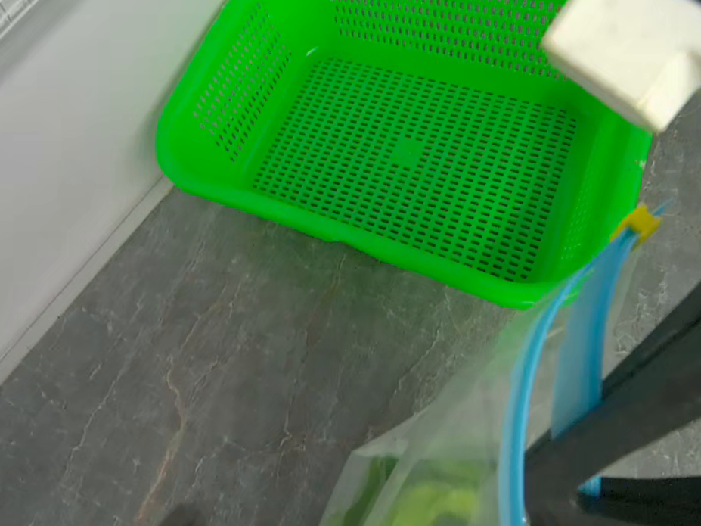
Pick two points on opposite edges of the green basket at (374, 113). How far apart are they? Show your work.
Actual size ≈ 37.4 cm
Opposite edges: (214, 23), (641, 178)
Size in pixels = √((641 − 214)² + (178 − 23)²) = 454 px
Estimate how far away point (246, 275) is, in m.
0.475
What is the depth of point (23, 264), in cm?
49.5
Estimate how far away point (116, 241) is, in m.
0.519
